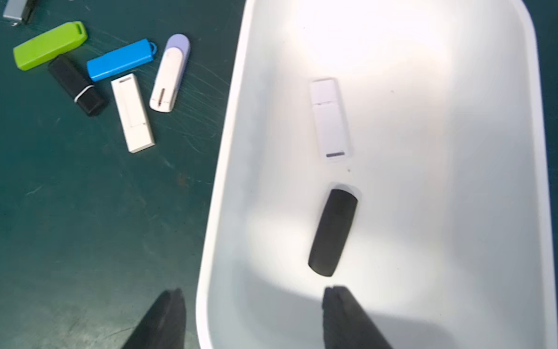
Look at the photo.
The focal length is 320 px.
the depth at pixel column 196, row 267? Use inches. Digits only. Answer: 8.9
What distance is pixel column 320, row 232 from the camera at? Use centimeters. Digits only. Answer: 22.7
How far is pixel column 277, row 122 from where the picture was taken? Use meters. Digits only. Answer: 0.242
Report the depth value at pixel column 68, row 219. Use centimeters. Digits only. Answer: 22.4
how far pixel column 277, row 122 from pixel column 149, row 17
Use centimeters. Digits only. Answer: 14.2
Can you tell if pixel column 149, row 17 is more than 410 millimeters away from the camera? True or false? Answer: False.
